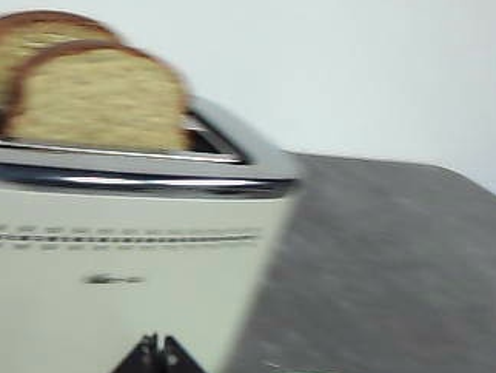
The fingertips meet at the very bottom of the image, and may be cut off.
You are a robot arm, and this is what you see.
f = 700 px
Input: Which way and how far, on each of its three axes, should the hand travel to reach the darker domed slice at column 17, row 34? In inches, please.
Output: left by 3.0, then up by 1.2, then forward by 11.1
Input: Which way and how far, on each of its three axes, should the hand travel to reach the bread at column 99, row 102? In inches, please.
Output: left by 1.2, then up by 0.1, then forward by 9.5
Input: How far ahead, along the approach direction, is the toaster at column 40, row 295 from the gripper fingers? In inches, please. Leave out the unit.
Output: 7.6
